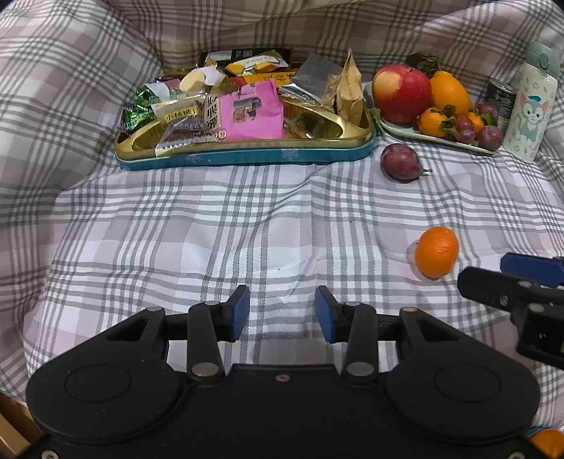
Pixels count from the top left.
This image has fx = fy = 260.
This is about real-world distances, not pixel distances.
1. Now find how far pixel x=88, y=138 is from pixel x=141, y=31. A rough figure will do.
approx. 20 cm
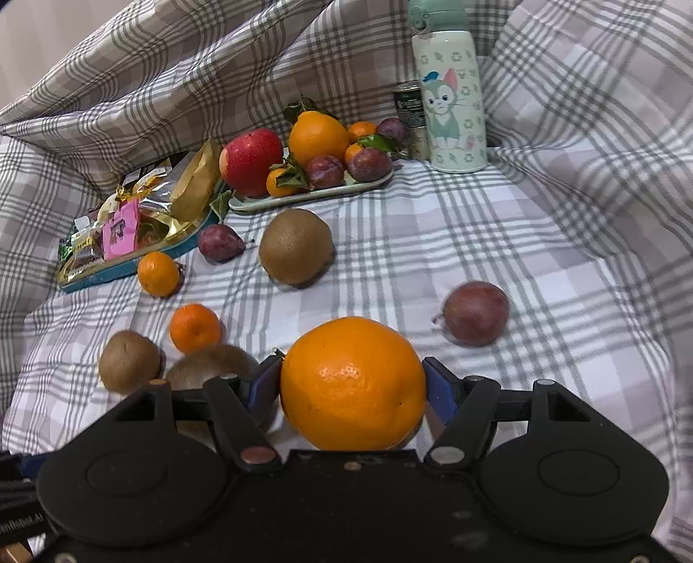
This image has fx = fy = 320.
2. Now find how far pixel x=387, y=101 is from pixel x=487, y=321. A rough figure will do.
approx. 32 cm
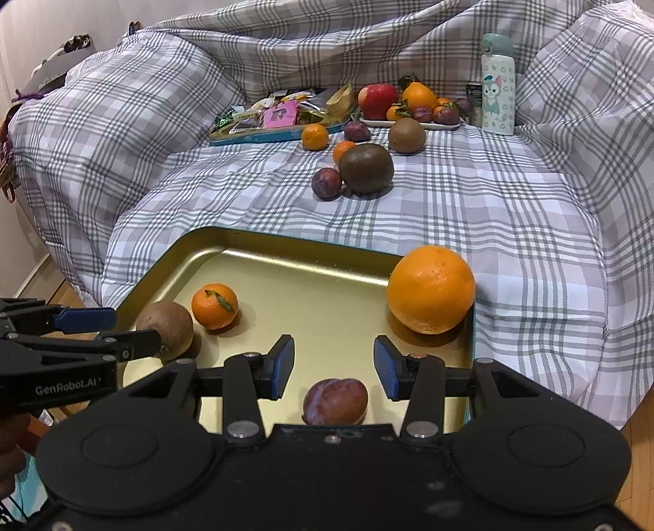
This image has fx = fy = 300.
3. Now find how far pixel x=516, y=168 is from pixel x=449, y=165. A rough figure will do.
approx. 10 cm
